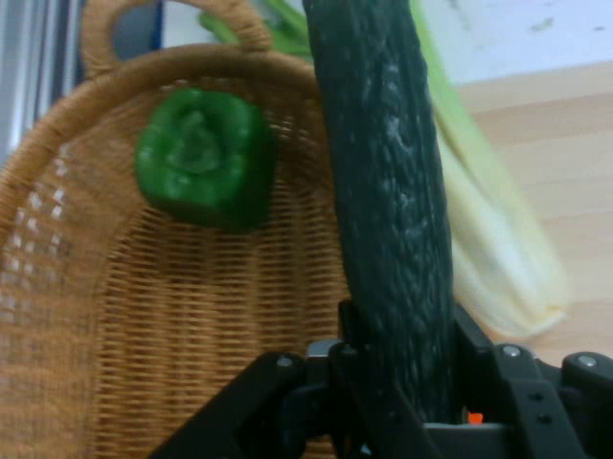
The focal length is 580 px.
- Depth estimate for point column 518, row 216, please. (in cm)
- 31.7 cm
- How far from the camera would you say point column 135, row 348 is in cm?
- 37.4 cm
- Distance from camera to point column 279, row 278: does it exceed 90 cm?
- No
- Distance of point column 522, row 44 from the lens in cm?
- 38.3 cm
- Depth check: which is nearer the camera, point column 359, row 166 or point column 221, row 318?
- Point column 359, row 166
- For this image, determine the depth of point column 144, row 435. (in cm)
- 35.5 cm
- Taking depth into account, what's the distance between point column 518, row 216 and point column 221, row 318 in cm?
- 18.8 cm
